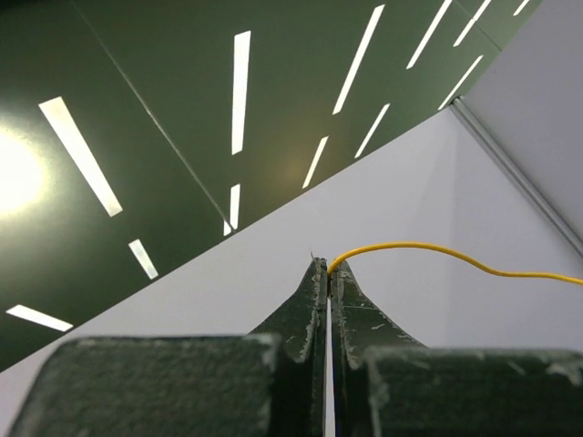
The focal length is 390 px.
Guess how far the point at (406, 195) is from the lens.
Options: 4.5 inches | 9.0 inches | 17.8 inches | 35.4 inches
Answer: 35.4 inches
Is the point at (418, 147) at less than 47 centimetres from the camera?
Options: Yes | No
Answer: No
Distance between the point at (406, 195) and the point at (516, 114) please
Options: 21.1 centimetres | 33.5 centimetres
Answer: 33.5 centimetres
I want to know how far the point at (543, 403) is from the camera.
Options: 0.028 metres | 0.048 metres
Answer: 0.028 metres
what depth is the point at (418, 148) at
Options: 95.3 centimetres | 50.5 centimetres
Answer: 95.3 centimetres
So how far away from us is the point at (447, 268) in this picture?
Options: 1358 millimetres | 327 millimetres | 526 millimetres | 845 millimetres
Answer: 845 millimetres
